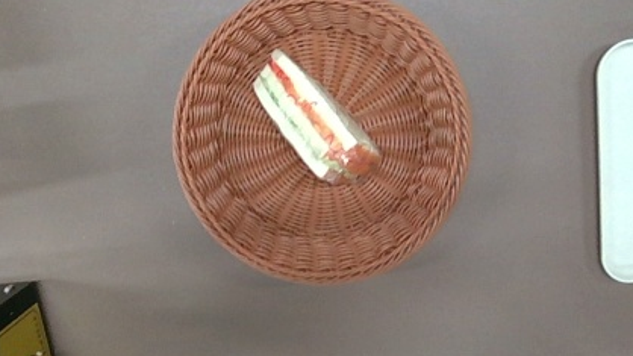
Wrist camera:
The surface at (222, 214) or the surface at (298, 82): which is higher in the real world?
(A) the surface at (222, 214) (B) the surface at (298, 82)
(B) the surface at (298, 82)
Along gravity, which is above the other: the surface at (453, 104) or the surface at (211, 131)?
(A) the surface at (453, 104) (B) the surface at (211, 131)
(A) the surface at (453, 104)
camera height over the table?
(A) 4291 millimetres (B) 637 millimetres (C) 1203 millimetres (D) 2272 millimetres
(B) 637 millimetres
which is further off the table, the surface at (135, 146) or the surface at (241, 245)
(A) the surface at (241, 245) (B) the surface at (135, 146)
(A) the surface at (241, 245)
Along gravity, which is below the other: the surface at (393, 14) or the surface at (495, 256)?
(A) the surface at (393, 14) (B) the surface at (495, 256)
(B) the surface at (495, 256)
